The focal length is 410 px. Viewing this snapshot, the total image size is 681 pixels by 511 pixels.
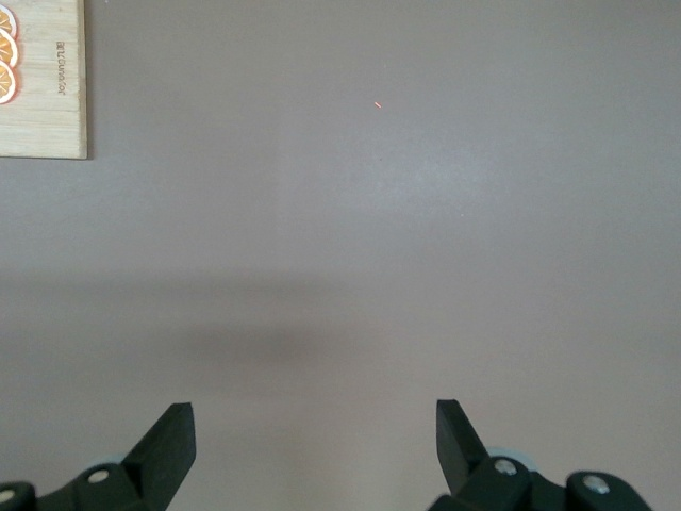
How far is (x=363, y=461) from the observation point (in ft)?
2.052

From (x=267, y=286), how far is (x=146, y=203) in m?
0.212

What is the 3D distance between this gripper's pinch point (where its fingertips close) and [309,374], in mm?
466

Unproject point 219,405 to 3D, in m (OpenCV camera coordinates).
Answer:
(-0.186, 0.223, 0.620)

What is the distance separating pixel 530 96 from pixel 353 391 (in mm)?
493

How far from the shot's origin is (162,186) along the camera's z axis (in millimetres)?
590

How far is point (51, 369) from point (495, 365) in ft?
2.191

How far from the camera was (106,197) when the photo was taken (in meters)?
0.592

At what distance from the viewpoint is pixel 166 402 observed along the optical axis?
2.035 feet

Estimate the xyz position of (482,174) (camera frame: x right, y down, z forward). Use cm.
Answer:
(19.8, -11.8, 58.3)

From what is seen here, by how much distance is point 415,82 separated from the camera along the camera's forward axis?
572mm

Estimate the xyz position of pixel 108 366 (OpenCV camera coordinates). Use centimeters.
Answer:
(-35.5, 16.5, 61.6)

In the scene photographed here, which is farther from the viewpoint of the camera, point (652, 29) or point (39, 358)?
point (39, 358)

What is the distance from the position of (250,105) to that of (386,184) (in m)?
0.222

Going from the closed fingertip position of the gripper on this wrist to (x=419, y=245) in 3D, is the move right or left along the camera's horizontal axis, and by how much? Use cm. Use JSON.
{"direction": "right", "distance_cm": 12.1}

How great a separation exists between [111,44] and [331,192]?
372 millimetres

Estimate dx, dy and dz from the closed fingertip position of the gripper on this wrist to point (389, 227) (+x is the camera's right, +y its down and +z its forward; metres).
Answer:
(0.078, -0.103, 0.428)

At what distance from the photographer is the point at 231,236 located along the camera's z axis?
1.955ft

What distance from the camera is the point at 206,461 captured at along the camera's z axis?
629 mm

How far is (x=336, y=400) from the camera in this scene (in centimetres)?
61.7

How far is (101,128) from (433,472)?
0.706 metres

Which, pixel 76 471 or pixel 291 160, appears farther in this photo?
pixel 76 471

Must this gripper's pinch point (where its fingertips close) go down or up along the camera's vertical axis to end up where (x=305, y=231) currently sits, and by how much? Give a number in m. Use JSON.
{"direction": "up", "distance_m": 0.097}

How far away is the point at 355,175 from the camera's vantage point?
586mm
